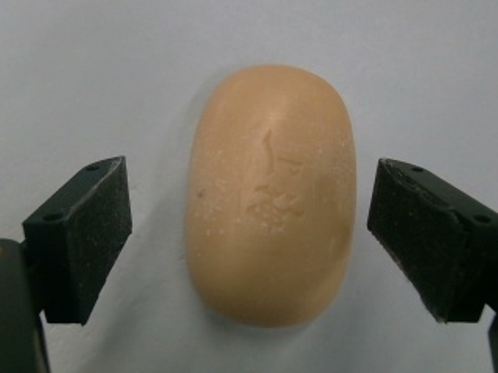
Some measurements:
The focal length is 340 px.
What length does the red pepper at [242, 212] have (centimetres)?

can't see any red pepper

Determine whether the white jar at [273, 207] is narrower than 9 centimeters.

white jar not visible

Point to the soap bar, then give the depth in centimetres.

[270, 193], 10.5 centimeters

